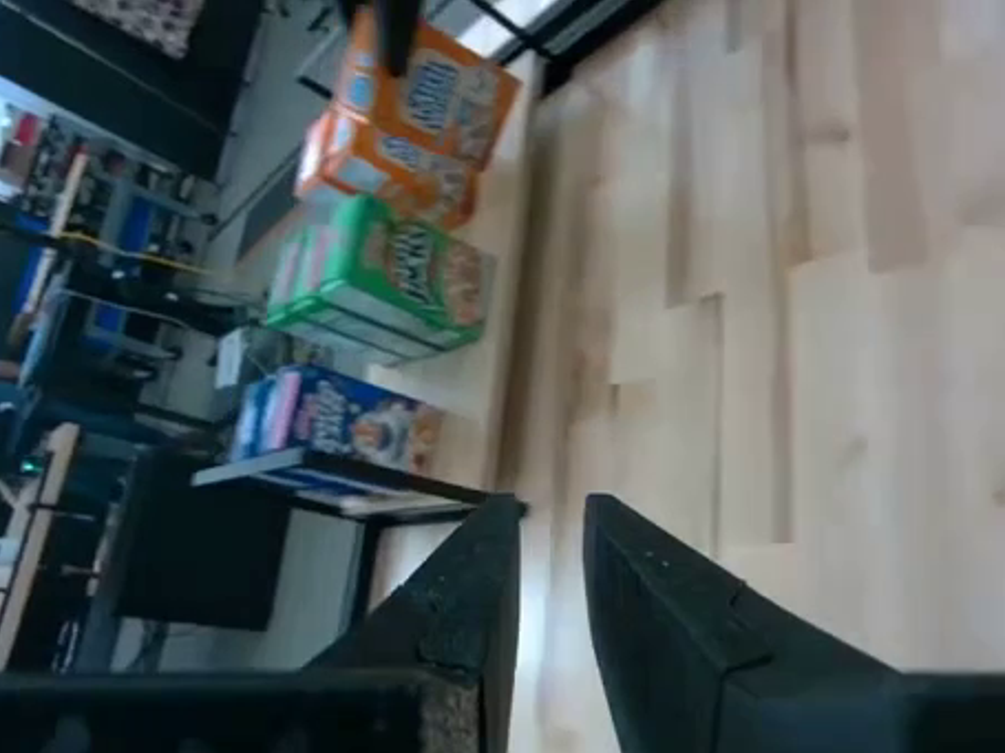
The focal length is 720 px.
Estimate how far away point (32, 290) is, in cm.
311.0
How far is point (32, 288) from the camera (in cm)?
310.9
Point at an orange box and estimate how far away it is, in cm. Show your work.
Pixel: (442, 107)
Edges: (345, 55), (503, 117)
Span in pixels = sqrt((503 - 345)**2 + (117 - 55)**2) = 170 px
Physical span ~ 12.4 cm
Distance from the camera = focal length * physical span / span in pixels = 720 * 12.4 / 170 = 52.5 cm
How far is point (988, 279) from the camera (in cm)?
32.2
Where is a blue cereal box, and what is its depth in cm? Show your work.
Pixel: (339, 416)
Edges: (269, 406), (437, 429)
Span in pixels = sqrt((437 - 269)**2 + (429 - 406)**2) = 170 px
Physical span ~ 12.8 cm
Distance from the camera = focal length * physical span / span in pixels = 720 * 12.8 / 170 = 54.2 cm
